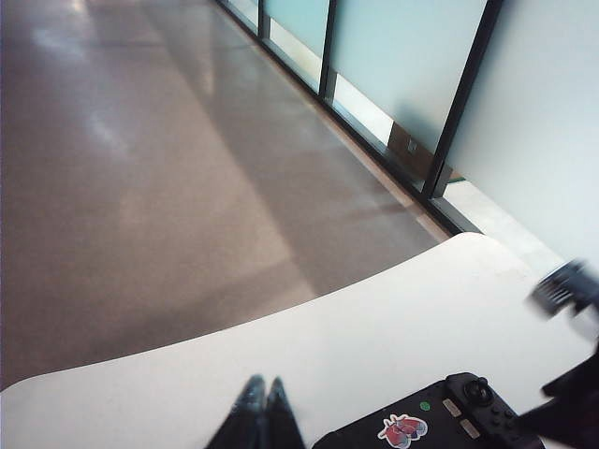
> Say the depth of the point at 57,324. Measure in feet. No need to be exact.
4 feet
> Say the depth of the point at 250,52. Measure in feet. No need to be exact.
10 feet
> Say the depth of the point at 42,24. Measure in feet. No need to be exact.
10 feet
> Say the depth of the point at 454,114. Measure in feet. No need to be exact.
5 feet
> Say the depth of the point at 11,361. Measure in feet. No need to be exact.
4 feet
